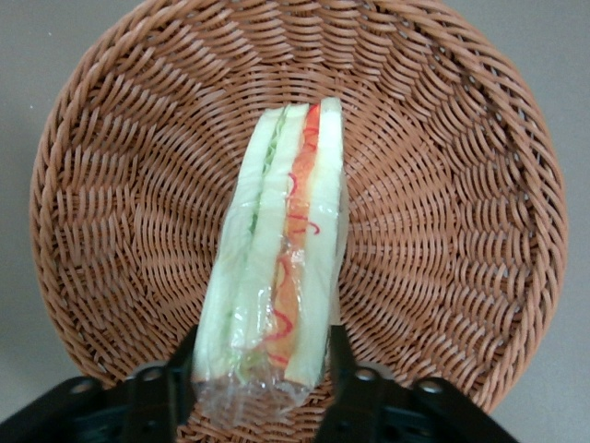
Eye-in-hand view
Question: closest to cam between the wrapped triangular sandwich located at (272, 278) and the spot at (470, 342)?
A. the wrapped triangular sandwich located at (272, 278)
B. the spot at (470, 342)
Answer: A

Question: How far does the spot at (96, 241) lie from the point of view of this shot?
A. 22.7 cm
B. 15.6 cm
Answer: A

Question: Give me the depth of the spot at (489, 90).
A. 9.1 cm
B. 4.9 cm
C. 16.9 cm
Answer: C

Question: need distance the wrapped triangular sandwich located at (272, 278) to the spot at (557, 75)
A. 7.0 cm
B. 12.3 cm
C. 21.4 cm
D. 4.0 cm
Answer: C

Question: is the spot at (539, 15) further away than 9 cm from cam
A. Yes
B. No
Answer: A

